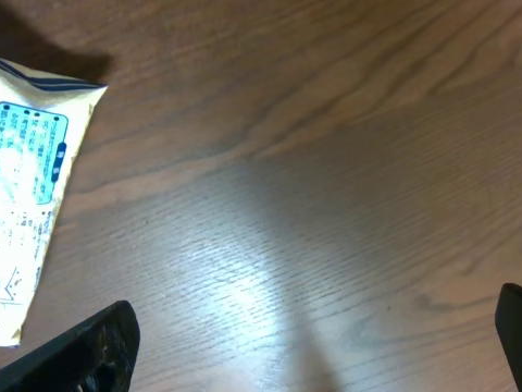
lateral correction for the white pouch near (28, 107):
left
